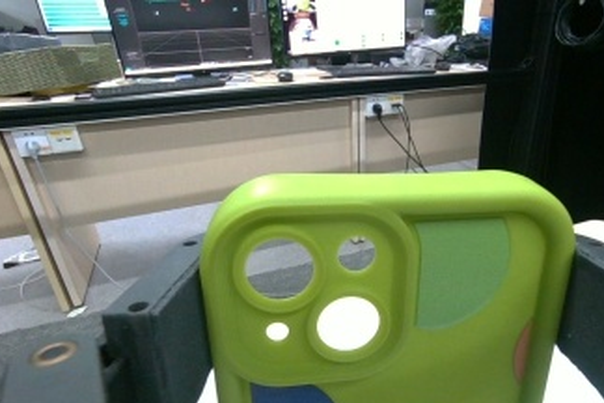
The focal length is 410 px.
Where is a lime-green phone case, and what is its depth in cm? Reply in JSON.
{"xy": [411, 368], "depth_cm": 8.7}
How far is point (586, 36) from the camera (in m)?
1.138
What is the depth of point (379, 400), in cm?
8.9
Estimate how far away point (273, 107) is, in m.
1.540
